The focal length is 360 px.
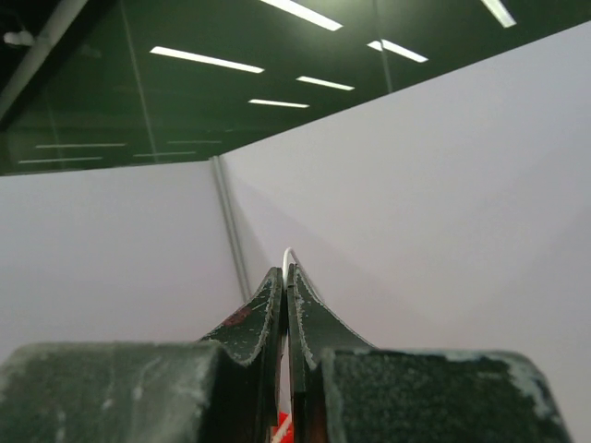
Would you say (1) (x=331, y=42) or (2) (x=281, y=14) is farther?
(2) (x=281, y=14)

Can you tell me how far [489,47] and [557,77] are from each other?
0.411 m

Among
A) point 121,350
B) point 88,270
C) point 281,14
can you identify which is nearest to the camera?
point 121,350

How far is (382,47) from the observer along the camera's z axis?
1.153m

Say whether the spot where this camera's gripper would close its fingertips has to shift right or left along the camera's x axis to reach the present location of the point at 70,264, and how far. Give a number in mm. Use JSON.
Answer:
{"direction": "left", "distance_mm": 529}

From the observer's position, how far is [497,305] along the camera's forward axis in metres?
0.732

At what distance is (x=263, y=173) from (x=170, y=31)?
1.607m

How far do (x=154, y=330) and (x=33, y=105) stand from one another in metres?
3.025

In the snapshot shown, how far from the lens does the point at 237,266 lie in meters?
1.201

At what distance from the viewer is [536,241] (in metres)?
0.666

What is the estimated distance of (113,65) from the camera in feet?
8.044

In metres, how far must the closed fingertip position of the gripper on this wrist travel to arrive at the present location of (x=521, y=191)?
0.674

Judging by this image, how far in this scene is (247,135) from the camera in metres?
2.025

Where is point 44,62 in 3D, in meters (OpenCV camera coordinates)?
(-1.980, -1.283, 2.825)

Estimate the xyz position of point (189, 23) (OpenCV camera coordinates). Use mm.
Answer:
(-596, -1136, 2024)

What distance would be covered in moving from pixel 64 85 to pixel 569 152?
3258mm

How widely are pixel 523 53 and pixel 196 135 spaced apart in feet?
6.571

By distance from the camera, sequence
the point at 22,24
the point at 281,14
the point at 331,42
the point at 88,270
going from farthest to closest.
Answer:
the point at 22,24
the point at 281,14
the point at 331,42
the point at 88,270

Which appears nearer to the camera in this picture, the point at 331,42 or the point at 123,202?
the point at 123,202

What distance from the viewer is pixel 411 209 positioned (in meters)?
0.813

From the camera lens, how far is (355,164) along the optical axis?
883 mm

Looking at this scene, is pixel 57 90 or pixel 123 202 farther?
pixel 57 90

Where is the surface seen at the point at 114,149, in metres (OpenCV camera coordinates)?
(-1.326, -0.546, 2.627)

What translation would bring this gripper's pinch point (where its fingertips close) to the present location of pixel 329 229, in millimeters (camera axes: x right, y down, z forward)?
(94, -7, 821)

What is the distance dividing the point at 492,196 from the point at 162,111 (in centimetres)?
226.4

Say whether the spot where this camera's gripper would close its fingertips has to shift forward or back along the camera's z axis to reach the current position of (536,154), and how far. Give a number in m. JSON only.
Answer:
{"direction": "forward", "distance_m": 0.492}

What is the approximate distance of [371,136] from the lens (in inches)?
33.17
